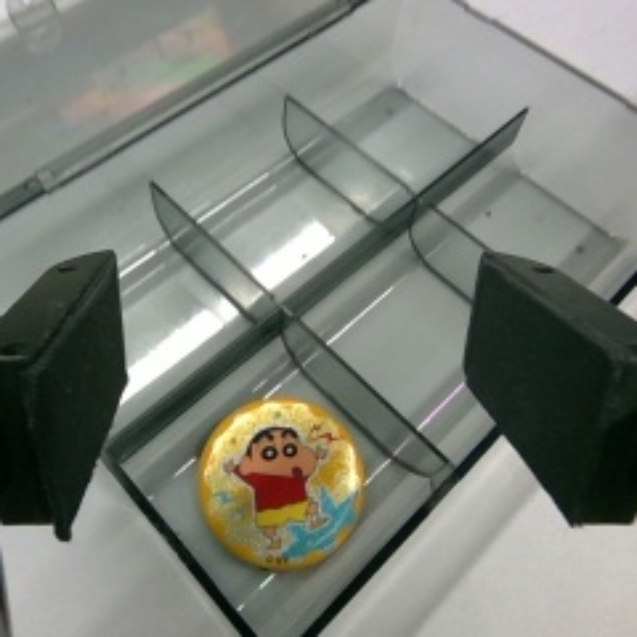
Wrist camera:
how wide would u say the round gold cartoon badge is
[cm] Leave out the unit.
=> 4.2
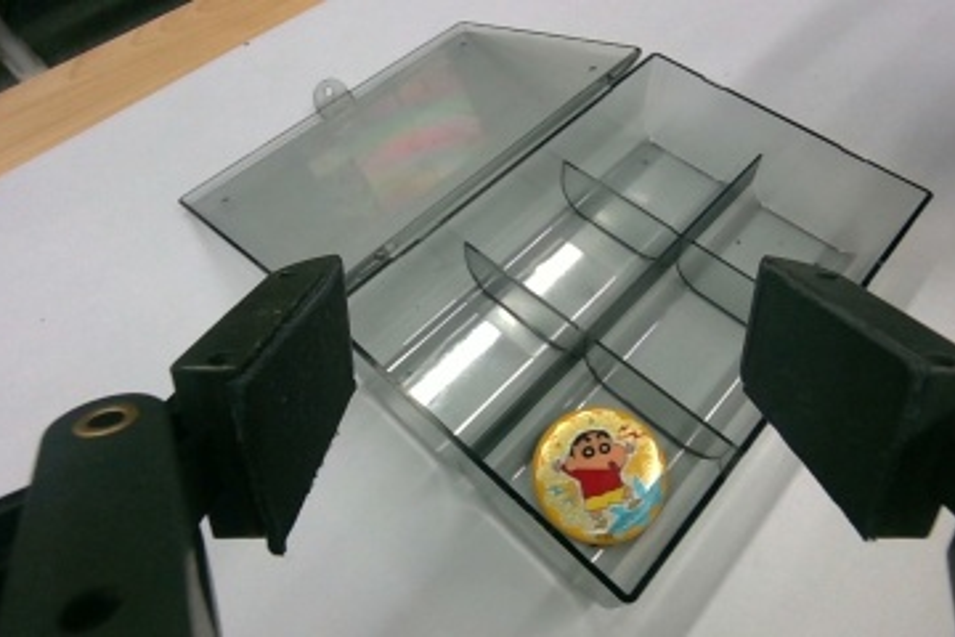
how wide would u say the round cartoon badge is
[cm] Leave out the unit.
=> 4.2
